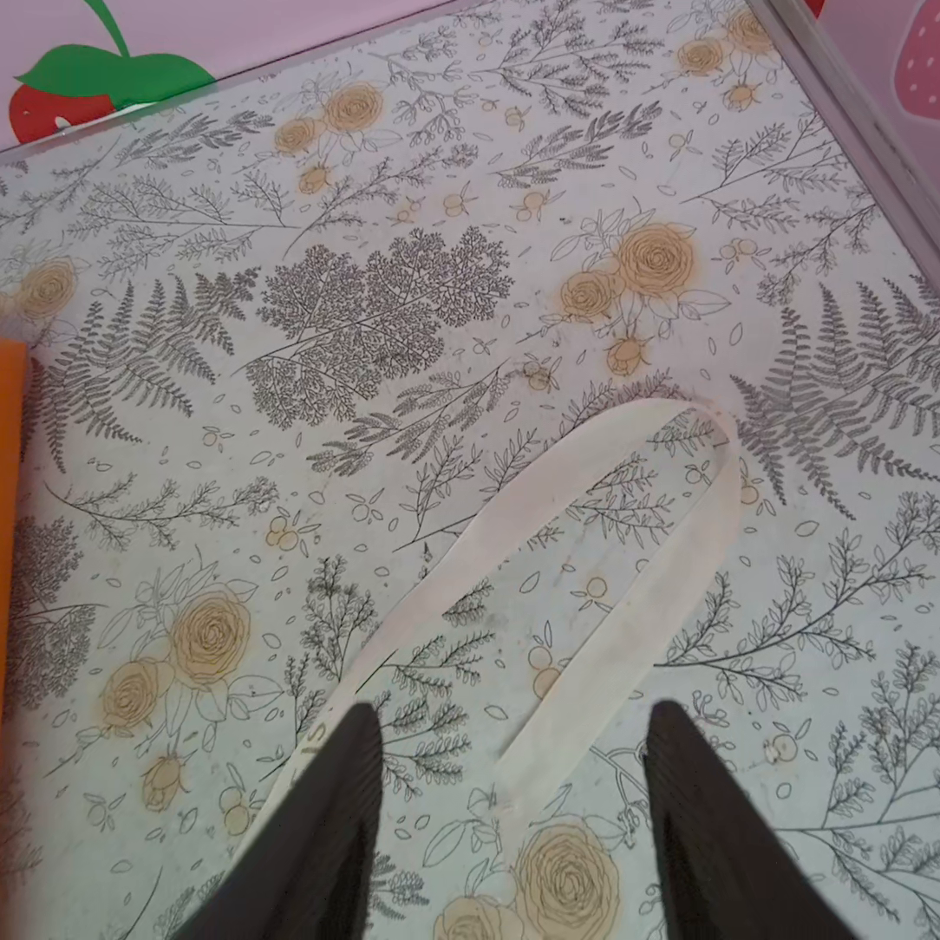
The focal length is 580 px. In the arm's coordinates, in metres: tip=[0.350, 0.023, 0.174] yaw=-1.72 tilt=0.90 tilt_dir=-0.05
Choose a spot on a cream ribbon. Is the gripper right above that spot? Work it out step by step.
Cream ribbon: at (642, 623)
Where the gripper would land: (557, 709)
Gap right in the image ≈ 0.037 m
Gap up in the image ≈ 0.031 m
Image right, in the arm's axes = (cos(yaw), sin(yaw)) = (cos(-1.72), sin(-1.72)) = (-0.149, -0.989)
Image up, in the arm's axes = (-sin(yaw), cos(yaw)) = (0.989, -0.149)
Move = gap right * image right + gap up * image up = 0.037 * (-0.149, -0.989) + 0.031 * (0.989, -0.149) = (0.025, -0.041) m
Goal = tip + move = (0.350, 0.023) + (0.025, -0.041) = (0.375, -0.018) m
Distance to move = sqrt(0.025^2 + (-0.041)^2) = 0.048 m
Lined up (within 0.02 m)? 0.048 >= 0.02, so no
